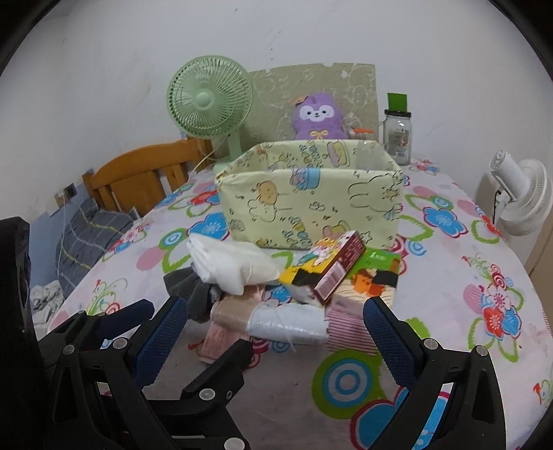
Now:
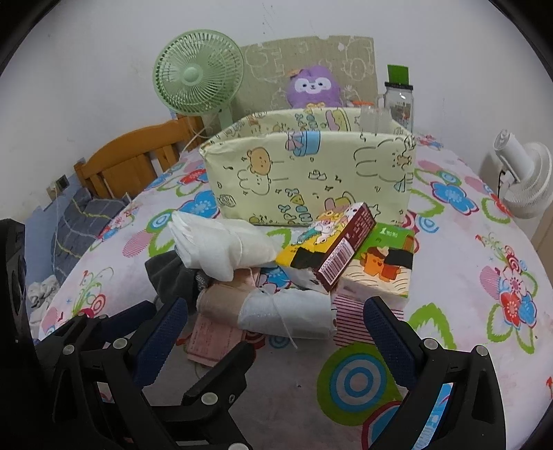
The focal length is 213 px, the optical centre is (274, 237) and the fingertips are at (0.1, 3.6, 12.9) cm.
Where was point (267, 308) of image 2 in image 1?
[271, 318]
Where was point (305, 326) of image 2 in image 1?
[302, 334]
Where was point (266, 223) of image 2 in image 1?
[271, 246]
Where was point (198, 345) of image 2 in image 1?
[210, 349]
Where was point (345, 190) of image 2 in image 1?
[341, 219]
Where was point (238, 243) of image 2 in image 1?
[248, 264]
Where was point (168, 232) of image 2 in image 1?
[183, 250]
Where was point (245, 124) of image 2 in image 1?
[254, 153]
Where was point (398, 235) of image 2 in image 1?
[385, 258]
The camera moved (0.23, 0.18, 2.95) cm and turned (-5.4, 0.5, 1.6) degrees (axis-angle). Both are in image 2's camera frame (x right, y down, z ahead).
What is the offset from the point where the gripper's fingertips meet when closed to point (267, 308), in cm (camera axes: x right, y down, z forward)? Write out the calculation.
In image 1: (271, 318)
Lens distortion: too large to triangulate
Depth ≈ 13.0 cm
Right of the camera ≈ -0.5 cm
Down from the camera ≈ 4.5 cm
Offset = (right, down, depth) − fingertips = (-0.5, 4.5, 13.0) − (0.1, 3.6, 12.9) = (-0.6, 0.9, 0.1) cm
If I closed now, would that point be between the fingertips? yes
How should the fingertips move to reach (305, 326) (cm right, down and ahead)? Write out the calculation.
In image 1: (302, 334)
Lens distortion: too large to triangulate
Depth ≈ 12.1 cm
Right of the camera ≈ 1.8 cm
Down from the camera ≈ 5.5 cm
Offset = (right, down, depth) − fingertips = (1.8, 5.5, 12.1) − (0.1, 3.6, 12.9) = (1.7, 1.9, -0.8) cm
If I closed now, would that point be between the fingertips? maybe
